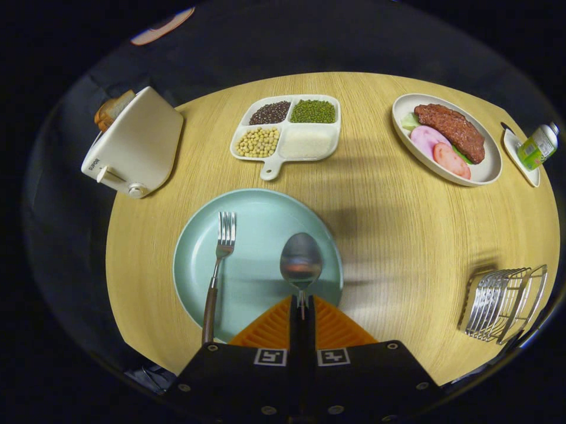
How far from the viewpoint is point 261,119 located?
29.5 cm

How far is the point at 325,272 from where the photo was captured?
0.19m

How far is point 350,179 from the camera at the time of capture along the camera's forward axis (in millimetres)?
232

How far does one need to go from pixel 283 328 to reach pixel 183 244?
0.19 m

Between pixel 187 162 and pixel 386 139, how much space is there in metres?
0.34

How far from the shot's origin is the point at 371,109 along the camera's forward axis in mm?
265

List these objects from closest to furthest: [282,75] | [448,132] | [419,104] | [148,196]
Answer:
[448,132]
[419,104]
[148,196]
[282,75]

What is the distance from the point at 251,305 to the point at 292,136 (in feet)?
0.88

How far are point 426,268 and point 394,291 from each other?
0.05 meters

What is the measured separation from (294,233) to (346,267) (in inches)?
2.90

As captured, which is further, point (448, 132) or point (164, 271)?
point (164, 271)

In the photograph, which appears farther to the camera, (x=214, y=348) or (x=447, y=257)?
(x=447, y=257)

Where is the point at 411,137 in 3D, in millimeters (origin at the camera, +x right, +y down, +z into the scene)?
(174, -123, 206)

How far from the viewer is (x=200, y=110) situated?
0.39 m

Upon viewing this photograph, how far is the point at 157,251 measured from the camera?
0.905 feet

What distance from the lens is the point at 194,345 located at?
8.32 inches

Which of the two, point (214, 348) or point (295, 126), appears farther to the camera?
point (295, 126)

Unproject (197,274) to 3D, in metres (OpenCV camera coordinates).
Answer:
(-0.117, 0.094, 0.231)

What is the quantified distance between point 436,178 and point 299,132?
21.1 centimetres

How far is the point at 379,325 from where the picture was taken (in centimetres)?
16.4

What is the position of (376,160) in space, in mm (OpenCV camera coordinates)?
(124, -82, 231)

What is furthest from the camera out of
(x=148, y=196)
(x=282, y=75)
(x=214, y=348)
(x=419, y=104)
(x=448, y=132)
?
(x=282, y=75)

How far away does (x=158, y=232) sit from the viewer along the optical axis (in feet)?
0.94
